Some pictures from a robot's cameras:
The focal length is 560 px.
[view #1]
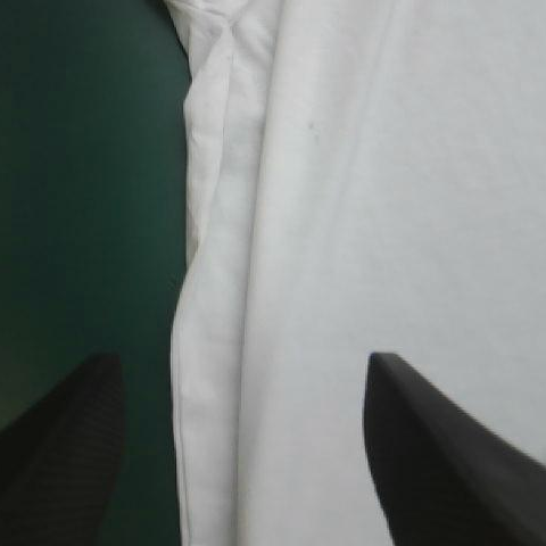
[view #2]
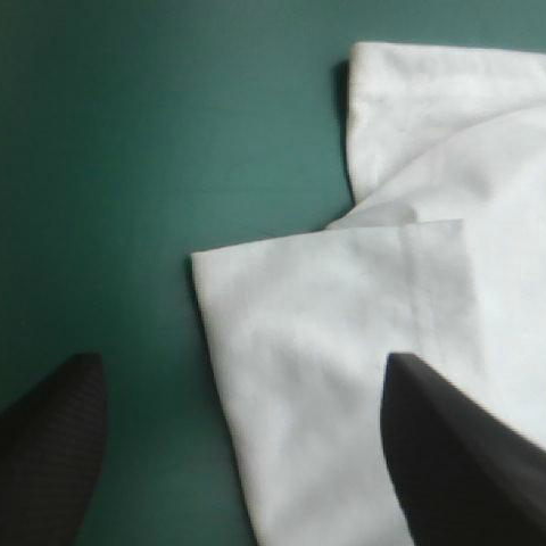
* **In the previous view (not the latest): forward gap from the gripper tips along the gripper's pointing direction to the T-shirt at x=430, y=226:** 0.162 meters
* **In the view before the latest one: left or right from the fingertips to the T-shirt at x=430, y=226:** right
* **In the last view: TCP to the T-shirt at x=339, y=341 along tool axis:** 0.076 meters
